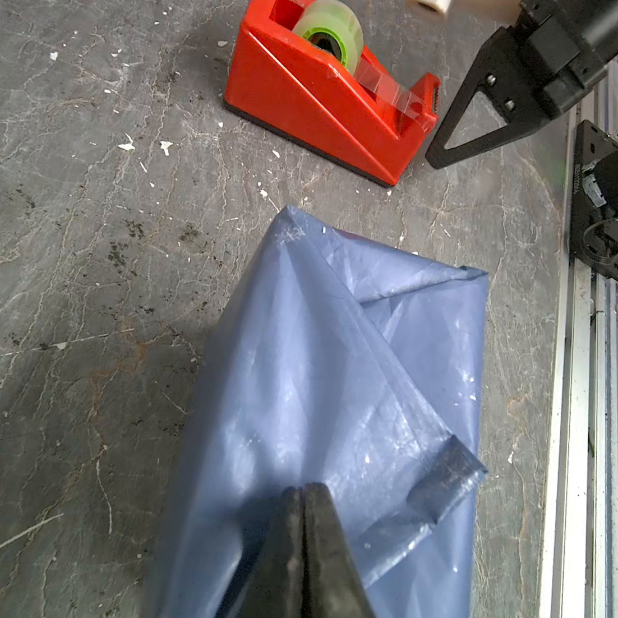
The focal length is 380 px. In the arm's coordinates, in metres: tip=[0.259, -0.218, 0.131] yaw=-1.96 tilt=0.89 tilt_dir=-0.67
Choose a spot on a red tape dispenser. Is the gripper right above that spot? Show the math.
Red tape dispenser: at (309, 84)
Going straight down, the gripper lands at: (229, 483)
Gap right in the picture ≈ 0.032 m
Gap up in the picture ≈ 0.231 m
Picture right, in the arm's axes = (cos(yaw), sin(yaw)) = (cos(-1.96), sin(-1.96)) = (-0.379, -0.925)
Picture up, in the arm's axes = (-sin(yaw), cos(yaw)) = (0.925, -0.379)
Move = gap right × picture right + gap up × picture up = 0.032 × (-0.379, -0.925) + 0.231 × (0.925, -0.379) = (0.202, -0.117) m
Goal = tip + move = (0.259, -0.218) + (0.202, -0.117) = (0.461, -0.335) m
Distance to move = √(0.202² + (-0.117)²) = 0.233 m
Lined up (within 0.02 m)? 0.233 ≥ 0.02, so no
